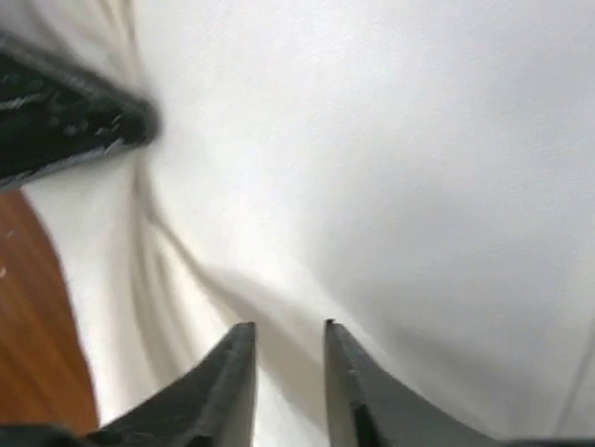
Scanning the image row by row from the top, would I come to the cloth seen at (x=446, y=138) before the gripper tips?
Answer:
yes
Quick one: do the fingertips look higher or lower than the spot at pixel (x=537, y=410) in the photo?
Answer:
higher
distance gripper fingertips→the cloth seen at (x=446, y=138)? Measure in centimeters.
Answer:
6.6 cm
